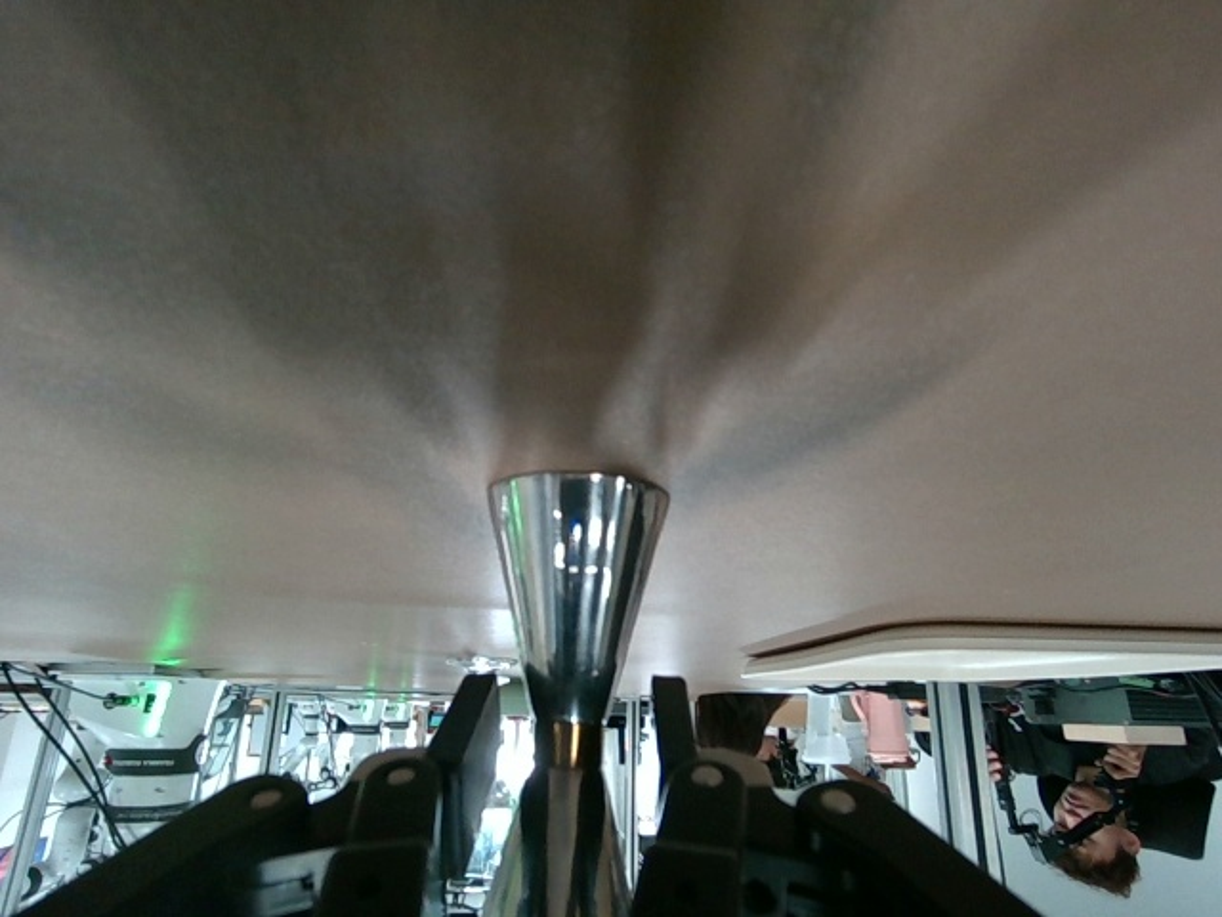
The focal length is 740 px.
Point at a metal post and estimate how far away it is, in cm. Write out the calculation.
Position in the image: (957, 715)
Endpoints: (940, 787), (987, 781)
Apparent size = sqrt((987 - 940)^2 + (787 - 781)^2) = 47 px
True size ≈ 4.6 cm
Depth = focal length * true size / apparent size = 740 * 4.6 / 47 = 72.4 cm
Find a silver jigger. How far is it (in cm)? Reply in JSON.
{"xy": [575, 533], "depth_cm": 15.0}
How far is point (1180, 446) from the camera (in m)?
0.13
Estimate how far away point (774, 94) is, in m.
0.06
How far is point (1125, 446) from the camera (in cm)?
12.7
